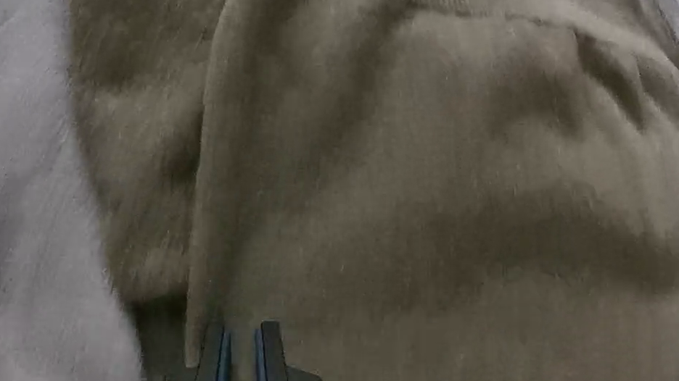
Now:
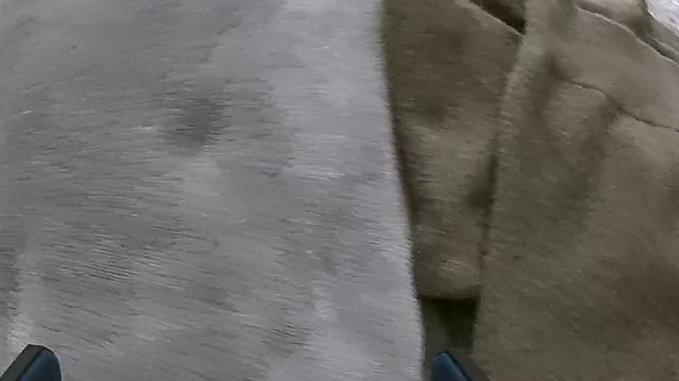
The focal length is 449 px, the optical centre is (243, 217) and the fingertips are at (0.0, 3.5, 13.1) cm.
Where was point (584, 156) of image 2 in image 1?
[352, 73]
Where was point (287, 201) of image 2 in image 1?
out of view
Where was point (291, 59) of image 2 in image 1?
out of view
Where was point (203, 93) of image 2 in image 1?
out of view
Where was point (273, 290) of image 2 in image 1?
out of view
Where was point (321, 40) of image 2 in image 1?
out of view
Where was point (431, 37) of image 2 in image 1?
out of view
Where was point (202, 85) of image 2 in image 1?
out of view
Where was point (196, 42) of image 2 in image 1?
out of view
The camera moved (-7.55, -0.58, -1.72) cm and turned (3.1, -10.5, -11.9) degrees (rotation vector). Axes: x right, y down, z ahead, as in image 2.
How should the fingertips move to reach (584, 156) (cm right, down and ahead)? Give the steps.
In image 1: (352, 73)
Lens distortion: too large to triangulate
Depth ≈ 16.5 cm
Right of the camera ≈ 16.1 cm
Down from the camera ≈ -2.9 cm
Offset = (right, down, depth) - fingertips = (16.1, -2.9, 16.5) - (0.0, 3.5, 13.1) = (16.1, -6.4, 3.4) cm
Between the fingers? no
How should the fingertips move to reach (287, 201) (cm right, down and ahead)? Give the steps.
In image 1: out of view, so can't triangulate
Depth ≈ 14.9 cm
Right of the camera = (x - centre x) · depth / focal length = (287 - 243) · 14.9 / 449 = 1.5 cm
Down from the camera = (y - centre y) · depth / focal length = (201 - 217) · 14.9 / 449 = -0.5 cm
Offset = (right, down, depth) - fingertips = (1.5, -0.5, 14.9) - (0.0, 3.5, 13.1) = (1.5, -4.0, 1.8) cm
Between the fingers? no
